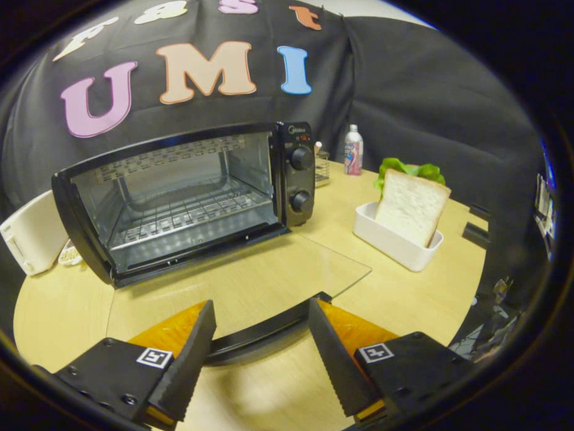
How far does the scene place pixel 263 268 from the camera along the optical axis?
27.0cm

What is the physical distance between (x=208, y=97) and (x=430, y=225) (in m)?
0.74

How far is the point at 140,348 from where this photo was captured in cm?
5.2

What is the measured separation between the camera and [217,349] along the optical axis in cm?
12.0

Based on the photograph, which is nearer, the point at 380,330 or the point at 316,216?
the point at 380,330

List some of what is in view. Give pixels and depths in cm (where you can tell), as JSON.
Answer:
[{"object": "toaster oven", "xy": [183, 197]}, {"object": "bottle", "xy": [353, 150], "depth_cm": 63.2}, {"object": "table", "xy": [419, 291], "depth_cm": 20.7}, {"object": "white tray", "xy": [394, 241], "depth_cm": 26.4}]

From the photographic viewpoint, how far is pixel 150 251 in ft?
0.78

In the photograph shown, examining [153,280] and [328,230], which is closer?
[153,280]

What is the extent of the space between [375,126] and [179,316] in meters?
1.11

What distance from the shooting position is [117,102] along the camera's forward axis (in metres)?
0.37

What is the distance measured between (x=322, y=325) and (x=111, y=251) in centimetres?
25.9

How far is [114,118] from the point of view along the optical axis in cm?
39.9

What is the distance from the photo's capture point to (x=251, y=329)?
0.14 m

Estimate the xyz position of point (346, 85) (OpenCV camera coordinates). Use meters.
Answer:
(0.334, -0.768, 0.816)

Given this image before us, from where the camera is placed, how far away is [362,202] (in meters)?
0.47

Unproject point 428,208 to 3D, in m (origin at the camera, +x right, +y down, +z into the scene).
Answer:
(0.207, -0.014, 0.245)

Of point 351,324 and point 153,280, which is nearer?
point 351,324

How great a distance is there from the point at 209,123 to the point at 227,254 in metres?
0.57
